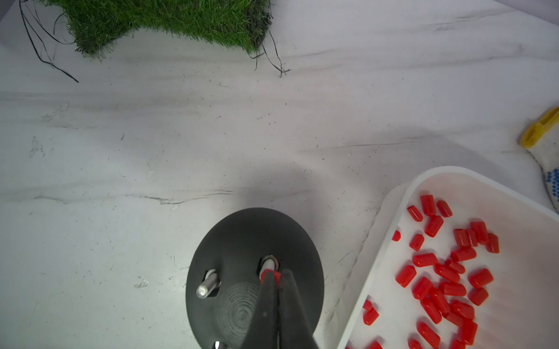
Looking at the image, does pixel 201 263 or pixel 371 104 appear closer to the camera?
pixel 201 263

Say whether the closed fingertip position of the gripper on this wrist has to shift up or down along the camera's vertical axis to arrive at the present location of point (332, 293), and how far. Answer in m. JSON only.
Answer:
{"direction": "down", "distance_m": 0.084}

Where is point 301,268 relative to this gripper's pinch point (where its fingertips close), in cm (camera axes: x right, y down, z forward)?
(1.8, 1.6, 4.7)

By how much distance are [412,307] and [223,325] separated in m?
0.22

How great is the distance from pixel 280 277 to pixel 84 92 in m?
0.37

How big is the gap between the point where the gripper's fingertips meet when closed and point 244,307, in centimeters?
4.5

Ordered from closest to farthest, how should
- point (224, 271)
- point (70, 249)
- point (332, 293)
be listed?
point (224, 271) < point (332, 293) < point (70, 249)

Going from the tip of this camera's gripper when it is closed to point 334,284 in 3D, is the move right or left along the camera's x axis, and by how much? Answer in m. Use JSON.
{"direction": "right", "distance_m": 0.068}

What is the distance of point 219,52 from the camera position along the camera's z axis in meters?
0.28

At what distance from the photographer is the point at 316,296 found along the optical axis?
14.5 cm

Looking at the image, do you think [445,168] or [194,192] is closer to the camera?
[445,168]

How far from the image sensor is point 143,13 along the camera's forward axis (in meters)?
0.26

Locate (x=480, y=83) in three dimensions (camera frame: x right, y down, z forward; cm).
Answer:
(26.8, -10.6, 25.5)

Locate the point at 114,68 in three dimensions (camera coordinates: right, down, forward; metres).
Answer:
(-0.236, -0.139, 0.286)

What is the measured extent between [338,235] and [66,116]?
1.330 feet

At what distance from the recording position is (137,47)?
11.35 inches

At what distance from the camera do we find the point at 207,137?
26.3 centimetres

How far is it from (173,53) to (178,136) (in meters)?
0.12

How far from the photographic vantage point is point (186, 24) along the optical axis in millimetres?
256

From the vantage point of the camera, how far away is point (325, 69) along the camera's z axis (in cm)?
26.8

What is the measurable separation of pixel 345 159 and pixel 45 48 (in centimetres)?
45.8

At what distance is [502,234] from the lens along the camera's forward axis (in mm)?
219

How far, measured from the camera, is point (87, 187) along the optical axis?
26.3 cm

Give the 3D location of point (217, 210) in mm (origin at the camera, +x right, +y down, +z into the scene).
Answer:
(-74, 47, 250)

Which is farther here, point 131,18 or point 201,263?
point 131,18

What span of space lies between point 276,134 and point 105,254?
0.857ft

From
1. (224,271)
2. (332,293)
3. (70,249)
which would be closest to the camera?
(224,271)
